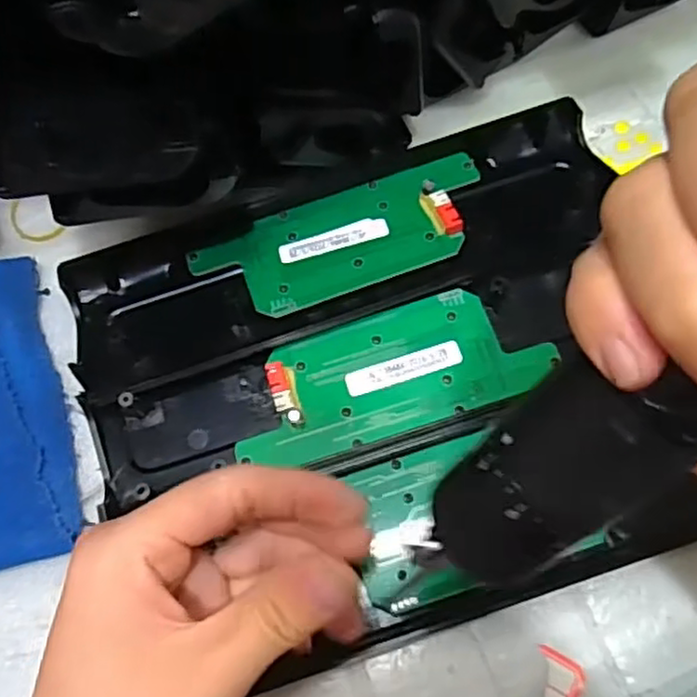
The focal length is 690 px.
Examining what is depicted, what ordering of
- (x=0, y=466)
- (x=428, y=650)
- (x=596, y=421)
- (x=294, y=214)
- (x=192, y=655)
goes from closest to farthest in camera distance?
(x=596, y=421) < (x=192, y=655) < (x=428, y=650) < (x=0, y=466) < (x=294, y=214)

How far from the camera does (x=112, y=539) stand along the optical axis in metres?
0.193

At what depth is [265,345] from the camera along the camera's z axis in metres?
0.296

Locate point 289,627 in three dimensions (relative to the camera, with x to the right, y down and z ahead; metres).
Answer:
(-0.016, 0.075, 0.185)

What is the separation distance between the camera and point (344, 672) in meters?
0.256

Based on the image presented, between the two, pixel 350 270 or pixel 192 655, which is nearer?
pixel 192 655

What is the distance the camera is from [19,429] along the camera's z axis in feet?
0.945

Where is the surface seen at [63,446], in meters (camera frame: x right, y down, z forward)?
(-0.120, 0.041, 0.289)

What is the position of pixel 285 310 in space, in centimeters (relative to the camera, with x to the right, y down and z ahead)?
(-2.6, -1.6, 29.1)

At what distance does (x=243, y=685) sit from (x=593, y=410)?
0.120m

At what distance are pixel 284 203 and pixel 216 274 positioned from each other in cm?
4.8

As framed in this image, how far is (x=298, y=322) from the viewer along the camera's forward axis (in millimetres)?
297

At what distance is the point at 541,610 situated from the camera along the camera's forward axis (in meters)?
0.260

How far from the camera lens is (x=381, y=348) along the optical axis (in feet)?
0.955

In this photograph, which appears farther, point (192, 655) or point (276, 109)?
point (276, 109)

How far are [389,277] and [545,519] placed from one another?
0.159 meters

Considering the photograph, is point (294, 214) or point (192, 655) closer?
point (192, 655)

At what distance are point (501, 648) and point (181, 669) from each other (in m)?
0.128

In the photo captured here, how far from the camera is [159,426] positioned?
0.290 meters

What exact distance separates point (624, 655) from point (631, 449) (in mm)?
160

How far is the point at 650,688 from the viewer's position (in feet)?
0.830

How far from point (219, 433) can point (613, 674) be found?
0.179 m

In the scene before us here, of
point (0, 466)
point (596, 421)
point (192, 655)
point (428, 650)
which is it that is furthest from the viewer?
point (0, 466)
